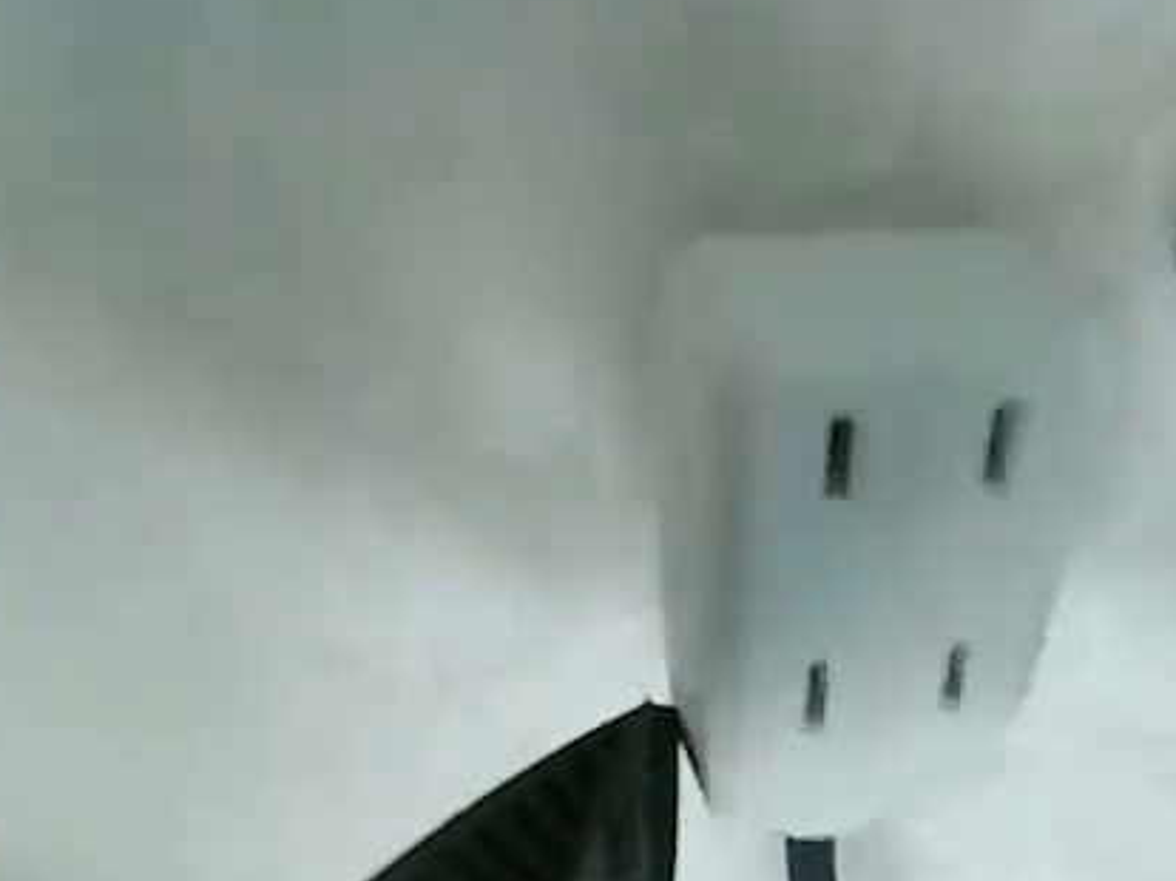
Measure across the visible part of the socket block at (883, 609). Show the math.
Real span ≈ 5.4 cm
Edge pixels: (874, 817), (900, 235)
Span in pixels = √((900 - 874)² + (817 - 235)²) = 583 px
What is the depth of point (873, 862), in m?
0.150
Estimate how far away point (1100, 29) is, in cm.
9.4
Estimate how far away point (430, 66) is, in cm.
10.3
